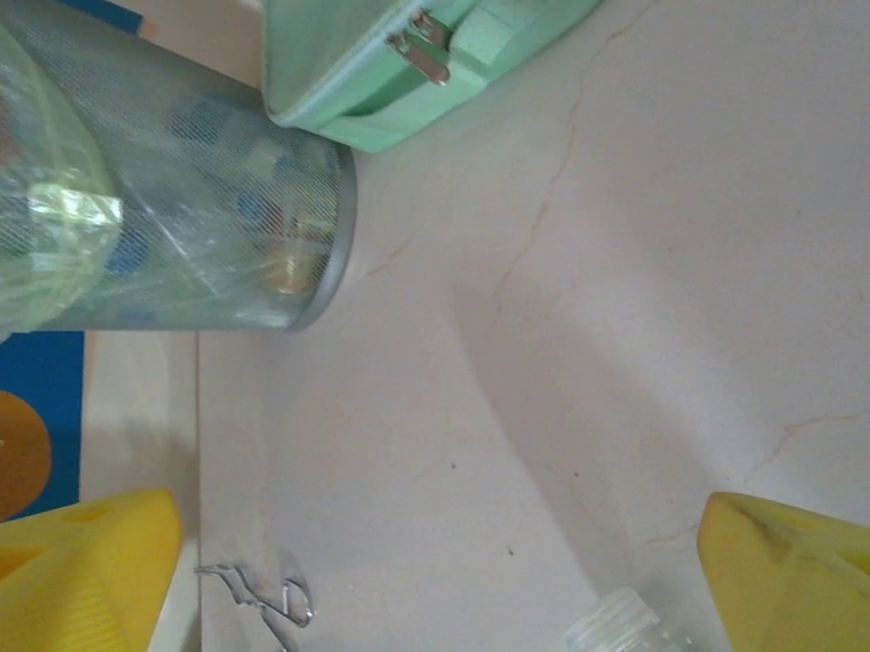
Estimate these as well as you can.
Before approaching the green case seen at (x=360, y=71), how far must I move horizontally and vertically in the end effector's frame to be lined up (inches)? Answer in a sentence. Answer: Move the gripper 1.8 inches left and 2.6 inches up.
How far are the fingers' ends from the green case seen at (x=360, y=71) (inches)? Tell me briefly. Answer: Estimated at 11.5 inches.
